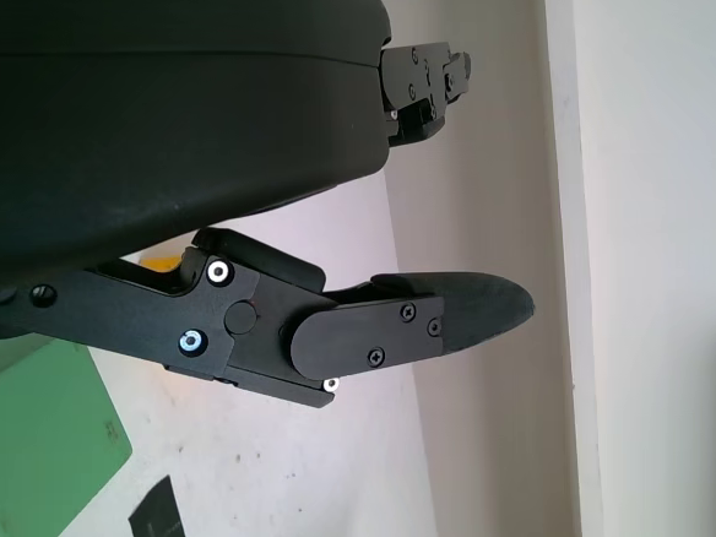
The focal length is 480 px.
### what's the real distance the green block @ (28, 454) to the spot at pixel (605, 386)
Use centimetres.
67.0 centimetres.

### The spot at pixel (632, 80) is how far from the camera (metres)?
0.542 metres.

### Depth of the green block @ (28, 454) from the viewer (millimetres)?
117 millimetres.

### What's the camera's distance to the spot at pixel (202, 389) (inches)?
10.1 inches.

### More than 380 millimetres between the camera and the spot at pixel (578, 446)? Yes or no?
Yes.

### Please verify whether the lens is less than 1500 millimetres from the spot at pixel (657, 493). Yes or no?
Yes.

